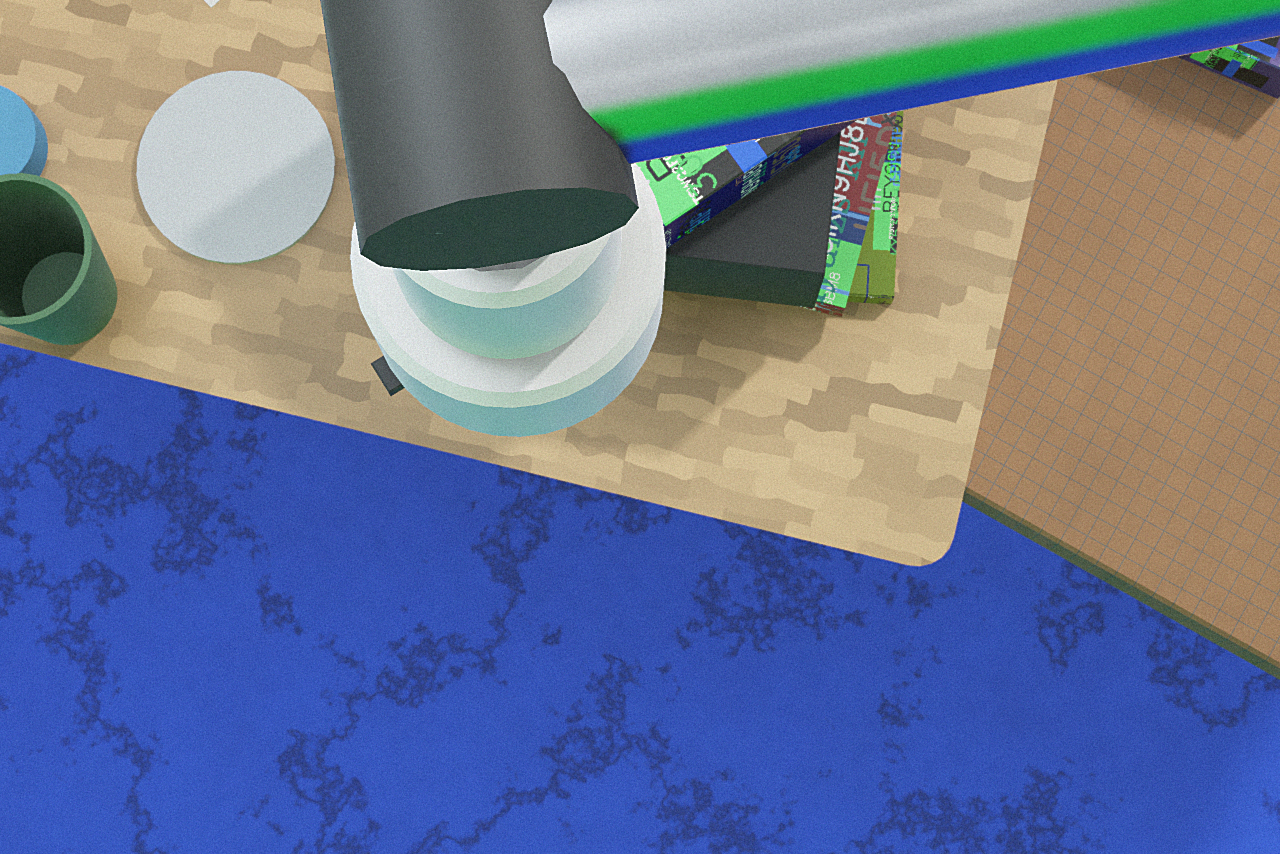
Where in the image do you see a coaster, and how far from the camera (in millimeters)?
[236,167], 1092 millimeters

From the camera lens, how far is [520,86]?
44.5 cm

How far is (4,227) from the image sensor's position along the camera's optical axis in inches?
40.88

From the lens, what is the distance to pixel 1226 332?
42.62 inches

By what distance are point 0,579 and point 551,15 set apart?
4.734 ft

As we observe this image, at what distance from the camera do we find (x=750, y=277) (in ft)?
3.311

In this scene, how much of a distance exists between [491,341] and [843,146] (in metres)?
0.516

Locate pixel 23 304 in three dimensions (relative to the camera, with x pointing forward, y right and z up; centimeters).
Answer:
(108.2, -28.2, 5.6)

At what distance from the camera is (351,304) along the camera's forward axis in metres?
1.085

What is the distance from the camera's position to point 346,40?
458 mm

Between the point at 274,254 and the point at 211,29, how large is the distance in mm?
114

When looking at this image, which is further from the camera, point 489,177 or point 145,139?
point 145,139

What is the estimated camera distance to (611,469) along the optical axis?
1.072m

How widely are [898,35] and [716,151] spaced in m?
0.508

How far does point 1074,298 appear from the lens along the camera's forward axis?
42.73 inches

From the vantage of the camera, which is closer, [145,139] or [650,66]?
[650,66]

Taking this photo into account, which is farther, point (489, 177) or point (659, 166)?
point (659, 166)

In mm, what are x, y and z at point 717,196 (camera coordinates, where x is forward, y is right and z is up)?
(960, 31, 94)
